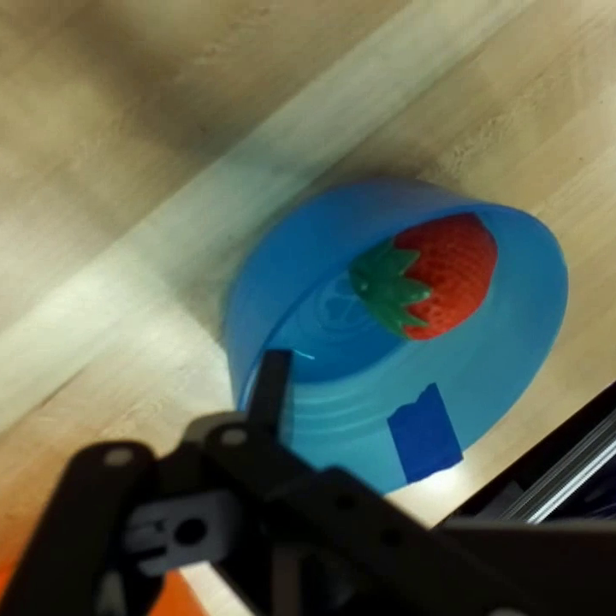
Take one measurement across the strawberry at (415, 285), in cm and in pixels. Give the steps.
True size: about 4.6 cm
Endpoints: (372, 312), (493, 239)
Size in the image = sqrt((493 - 372)^2 + (312 - 239)^2) = 141 px
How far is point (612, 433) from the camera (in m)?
0.663
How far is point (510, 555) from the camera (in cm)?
8.8
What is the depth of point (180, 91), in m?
0.164
